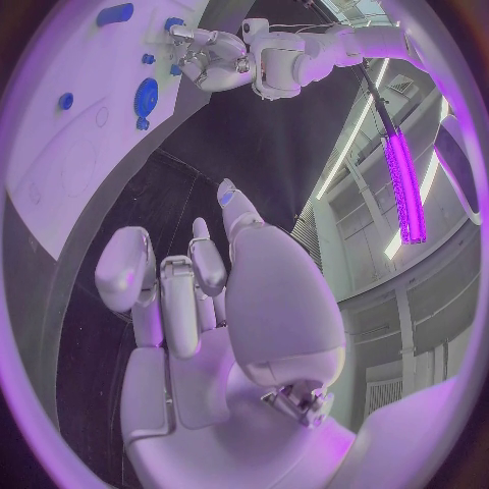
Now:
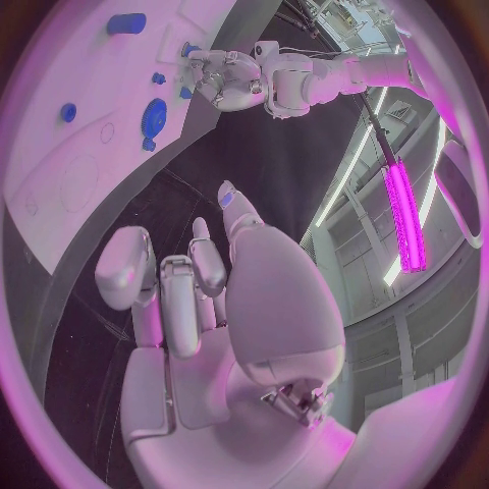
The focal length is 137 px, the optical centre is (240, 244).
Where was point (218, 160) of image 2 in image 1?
[214, 136]
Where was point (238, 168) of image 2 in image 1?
[235, 143]
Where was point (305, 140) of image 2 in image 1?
[302, 111]
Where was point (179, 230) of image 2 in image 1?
[178, 210]
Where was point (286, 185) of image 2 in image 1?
[285, 158]
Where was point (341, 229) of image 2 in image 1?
[342, 202]
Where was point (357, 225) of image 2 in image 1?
[358, 198]
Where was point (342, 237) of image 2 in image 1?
[344, 210]
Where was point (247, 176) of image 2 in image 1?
[244, 150]
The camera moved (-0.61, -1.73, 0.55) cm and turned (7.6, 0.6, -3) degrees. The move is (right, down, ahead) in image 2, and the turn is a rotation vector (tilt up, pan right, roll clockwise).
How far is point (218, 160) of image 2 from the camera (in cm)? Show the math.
Match in image 1: (214, 136)
Lens distortion: too large to triangulate
Depth by eye: about 96.8 cm
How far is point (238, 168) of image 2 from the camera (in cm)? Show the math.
Match in image 1: (235, 143)
Lens distortion: too large to triangulate
Depth by eye: about 101.7 cm
